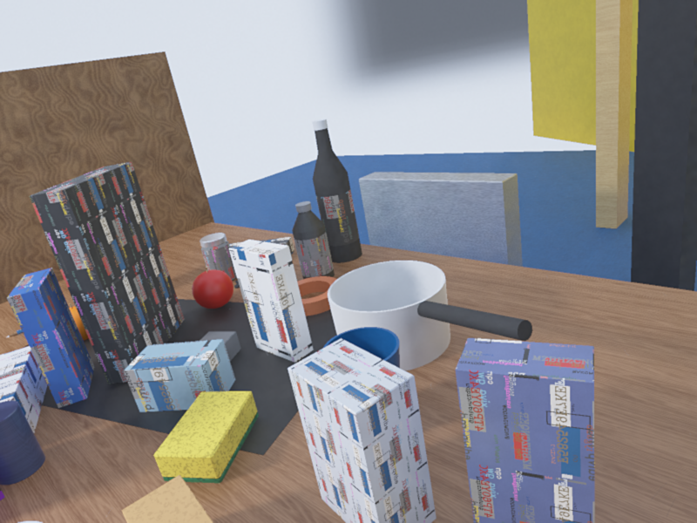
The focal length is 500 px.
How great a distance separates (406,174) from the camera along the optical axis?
94.09 inches

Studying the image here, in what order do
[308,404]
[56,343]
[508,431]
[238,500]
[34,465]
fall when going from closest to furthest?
1. [508,431]
2. [308,404]
3. [238,500]
4. [34,465]
5. [56,343]

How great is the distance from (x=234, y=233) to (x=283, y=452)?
985 mm

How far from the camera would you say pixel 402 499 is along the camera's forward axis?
42.2 centimetres

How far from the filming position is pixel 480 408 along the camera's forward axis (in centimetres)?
36.8

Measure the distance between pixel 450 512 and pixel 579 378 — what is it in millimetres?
211

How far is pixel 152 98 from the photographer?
4.786 feet

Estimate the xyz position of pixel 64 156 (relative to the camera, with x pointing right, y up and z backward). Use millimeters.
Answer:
(-745, 275, -1314)

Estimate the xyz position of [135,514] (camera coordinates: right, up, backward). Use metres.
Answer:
(-0.187, -0.222, -0.441)

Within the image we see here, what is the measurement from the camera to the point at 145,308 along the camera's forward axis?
0.83 metres

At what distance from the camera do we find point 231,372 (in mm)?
724

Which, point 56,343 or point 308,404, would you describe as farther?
point 56,343

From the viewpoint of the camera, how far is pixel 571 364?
34.4 centimetres

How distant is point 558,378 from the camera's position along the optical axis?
1.094 feet

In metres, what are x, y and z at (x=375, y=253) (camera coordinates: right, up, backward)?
(0.061, 0.018, -1.115)

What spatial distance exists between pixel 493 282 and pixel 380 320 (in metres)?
0.31

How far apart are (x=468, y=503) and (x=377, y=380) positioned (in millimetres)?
169

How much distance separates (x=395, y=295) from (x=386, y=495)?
432mm

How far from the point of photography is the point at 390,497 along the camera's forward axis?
41.3 centimetres

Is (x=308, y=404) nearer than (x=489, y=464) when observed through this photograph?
No

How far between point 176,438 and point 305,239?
49.0cm

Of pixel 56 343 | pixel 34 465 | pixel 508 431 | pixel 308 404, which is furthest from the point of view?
pixel 56 343

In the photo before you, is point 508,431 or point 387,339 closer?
point 508,431
